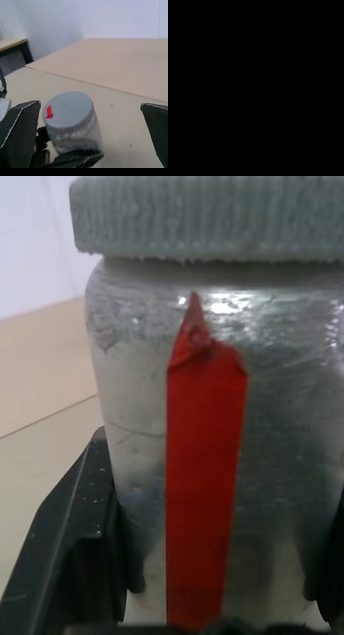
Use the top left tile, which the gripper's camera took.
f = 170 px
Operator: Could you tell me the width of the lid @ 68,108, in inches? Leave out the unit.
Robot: 2.2
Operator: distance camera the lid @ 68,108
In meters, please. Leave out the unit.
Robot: 0.176
